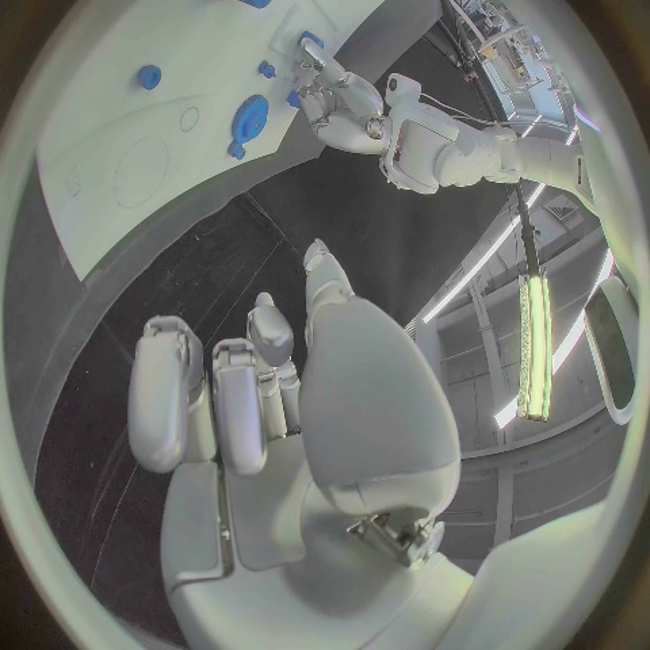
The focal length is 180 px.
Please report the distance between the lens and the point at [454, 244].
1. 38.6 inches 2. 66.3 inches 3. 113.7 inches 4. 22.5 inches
1
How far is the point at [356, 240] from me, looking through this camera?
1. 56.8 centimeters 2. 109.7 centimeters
2
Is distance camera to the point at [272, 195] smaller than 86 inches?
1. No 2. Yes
2
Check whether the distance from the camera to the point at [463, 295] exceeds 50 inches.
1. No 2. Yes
2
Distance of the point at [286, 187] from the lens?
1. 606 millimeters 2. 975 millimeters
2
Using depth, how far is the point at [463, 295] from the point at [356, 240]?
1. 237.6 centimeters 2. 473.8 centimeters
1
